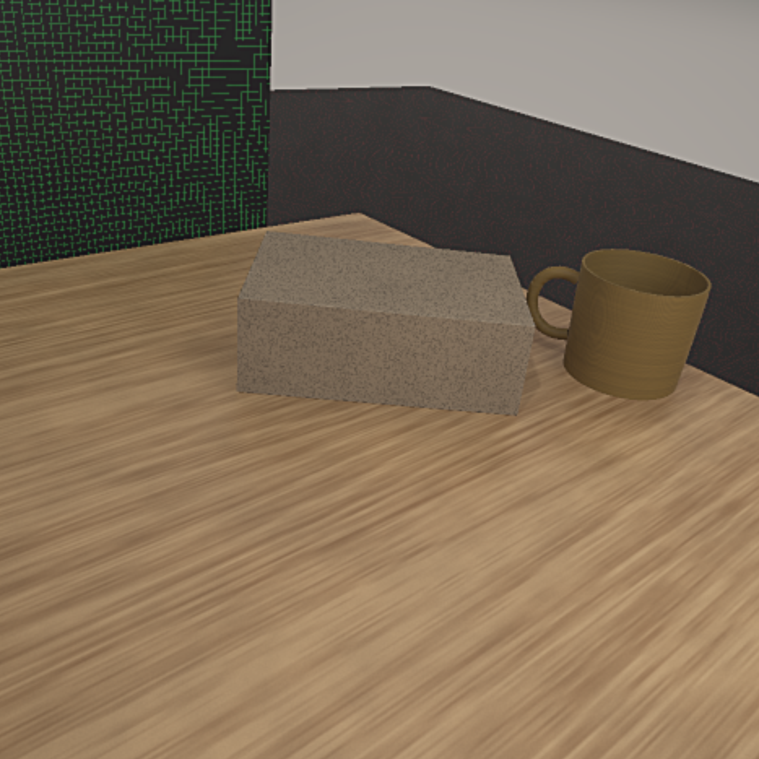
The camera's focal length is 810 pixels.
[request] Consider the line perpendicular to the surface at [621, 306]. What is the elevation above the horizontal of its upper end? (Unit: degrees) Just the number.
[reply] 1
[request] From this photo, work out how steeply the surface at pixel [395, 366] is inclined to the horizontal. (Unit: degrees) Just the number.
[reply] 90
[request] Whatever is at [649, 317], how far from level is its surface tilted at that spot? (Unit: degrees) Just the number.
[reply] 89
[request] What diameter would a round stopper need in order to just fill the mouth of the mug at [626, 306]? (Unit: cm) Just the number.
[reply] 9.6
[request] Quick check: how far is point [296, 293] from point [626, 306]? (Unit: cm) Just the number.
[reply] 24.0
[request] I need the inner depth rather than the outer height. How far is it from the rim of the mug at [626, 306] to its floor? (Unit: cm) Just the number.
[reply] 8.6
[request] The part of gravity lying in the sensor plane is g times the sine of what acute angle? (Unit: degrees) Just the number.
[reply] 61
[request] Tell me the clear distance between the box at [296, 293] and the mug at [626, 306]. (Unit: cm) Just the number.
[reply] 1.5
